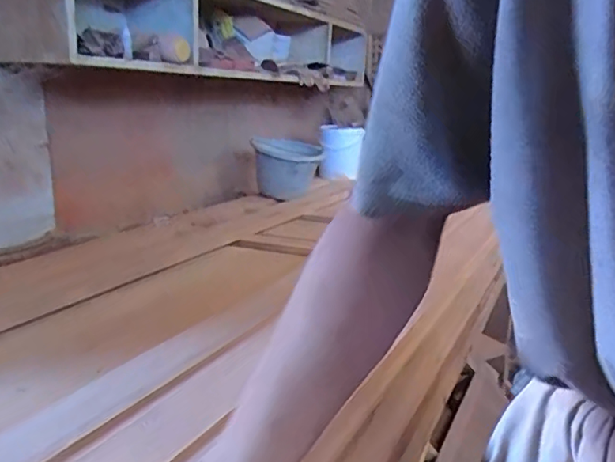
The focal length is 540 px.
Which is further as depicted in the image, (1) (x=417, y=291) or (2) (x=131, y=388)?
(2) (x=131, y=388)

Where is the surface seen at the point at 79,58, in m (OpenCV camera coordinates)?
(-0.465, -0.352, 1.090)

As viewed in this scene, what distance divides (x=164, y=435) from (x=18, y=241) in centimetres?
98.4

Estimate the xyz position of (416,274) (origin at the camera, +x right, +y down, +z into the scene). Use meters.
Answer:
(0.075, 0.030, 0.371)

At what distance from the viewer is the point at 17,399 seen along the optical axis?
24.61 inches

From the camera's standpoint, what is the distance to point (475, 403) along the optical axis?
1431mm

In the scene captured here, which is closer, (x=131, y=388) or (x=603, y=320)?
(x=603, y=320)

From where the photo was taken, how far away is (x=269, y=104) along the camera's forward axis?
231.3 centimetres

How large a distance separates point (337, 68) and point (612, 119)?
2.15m

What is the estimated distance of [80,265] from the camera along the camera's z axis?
0.99 metres

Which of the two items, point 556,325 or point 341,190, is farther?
point 341,190

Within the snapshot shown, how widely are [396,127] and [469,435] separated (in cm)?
129.6

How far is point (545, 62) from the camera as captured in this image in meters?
0.25

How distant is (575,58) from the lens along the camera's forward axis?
246 mm

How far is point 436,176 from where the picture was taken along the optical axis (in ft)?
1.03

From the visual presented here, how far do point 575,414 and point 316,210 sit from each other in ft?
3.72

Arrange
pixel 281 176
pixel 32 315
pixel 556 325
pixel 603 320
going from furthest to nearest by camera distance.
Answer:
1. pixel 281 176
2. pixel 32 315
3. pixel 556 325
4. pixel 603 320

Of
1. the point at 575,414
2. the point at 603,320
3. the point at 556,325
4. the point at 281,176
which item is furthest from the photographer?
the point at 281,176

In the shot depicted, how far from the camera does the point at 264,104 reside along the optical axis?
90.03 inches

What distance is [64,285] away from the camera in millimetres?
908

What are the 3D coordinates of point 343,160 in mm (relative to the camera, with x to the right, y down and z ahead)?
(134, -264, 1994)

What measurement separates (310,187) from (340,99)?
107.3 cm

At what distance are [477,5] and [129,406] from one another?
1.501 feet
